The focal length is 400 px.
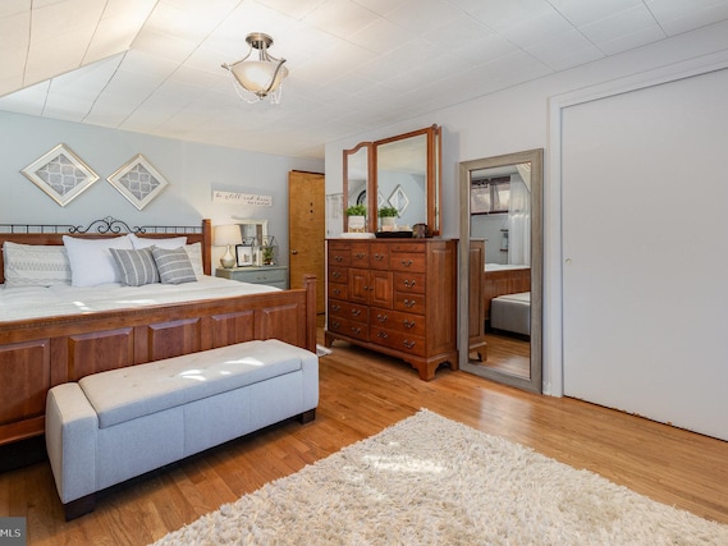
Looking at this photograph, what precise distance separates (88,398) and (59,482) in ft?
1.13

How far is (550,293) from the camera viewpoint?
307 centimetres

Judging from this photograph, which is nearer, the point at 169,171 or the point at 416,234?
the point at 416,234

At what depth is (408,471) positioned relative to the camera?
1985mm

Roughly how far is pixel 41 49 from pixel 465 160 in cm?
298

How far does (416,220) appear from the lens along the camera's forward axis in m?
3.84

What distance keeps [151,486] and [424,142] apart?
3299mm

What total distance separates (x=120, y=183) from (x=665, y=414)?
5162 mm

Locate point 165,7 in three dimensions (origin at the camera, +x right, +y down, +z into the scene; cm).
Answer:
(-100, -134, 196)

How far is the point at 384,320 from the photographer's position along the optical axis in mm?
3696

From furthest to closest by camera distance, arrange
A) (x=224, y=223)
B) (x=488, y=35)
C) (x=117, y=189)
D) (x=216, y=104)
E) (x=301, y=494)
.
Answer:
1. (x=224, y=223)
2. (x=117, y=189)
3. (x=216, y=104)
4. (x=488, y=35)
5. (x=301, y=494)

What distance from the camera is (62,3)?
1.50 m

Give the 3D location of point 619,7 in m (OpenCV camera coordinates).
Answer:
(1.34, -1.40, 2.16)

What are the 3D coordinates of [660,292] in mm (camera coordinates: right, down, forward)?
(1874, 121, 2608)

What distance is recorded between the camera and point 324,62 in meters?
2.66

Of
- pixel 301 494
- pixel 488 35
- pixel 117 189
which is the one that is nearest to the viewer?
pixel 301 494

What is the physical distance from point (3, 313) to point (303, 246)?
4.01 metres

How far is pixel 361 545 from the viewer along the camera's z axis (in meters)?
1.49

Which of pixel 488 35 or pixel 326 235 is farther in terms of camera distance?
pixel 326 235

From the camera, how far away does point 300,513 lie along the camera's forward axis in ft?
5.41

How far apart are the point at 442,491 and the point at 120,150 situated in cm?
445

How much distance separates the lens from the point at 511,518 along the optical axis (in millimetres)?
1654

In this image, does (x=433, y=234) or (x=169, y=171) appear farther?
(x=169, y=171)
